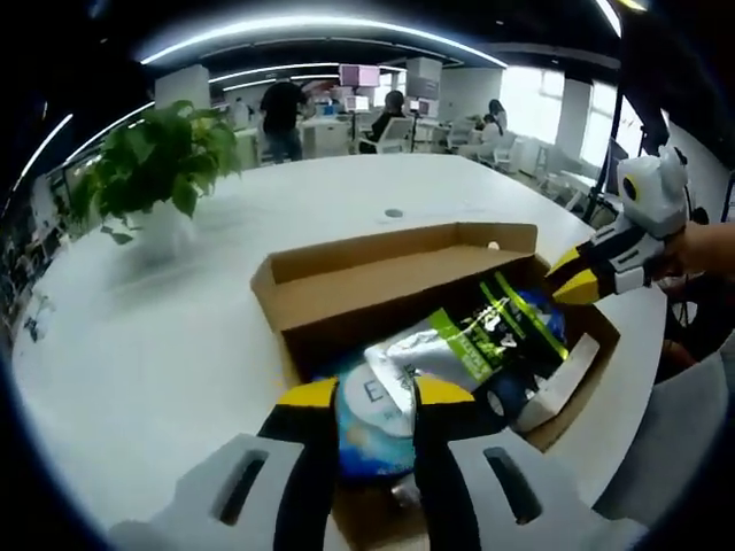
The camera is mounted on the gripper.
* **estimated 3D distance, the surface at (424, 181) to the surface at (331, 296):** 593 mm
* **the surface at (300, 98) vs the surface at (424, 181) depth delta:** 1292 mm
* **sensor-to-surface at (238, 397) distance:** 190 mm
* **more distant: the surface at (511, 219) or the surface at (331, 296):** The surface at (511, 219)
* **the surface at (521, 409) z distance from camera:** 152 mm
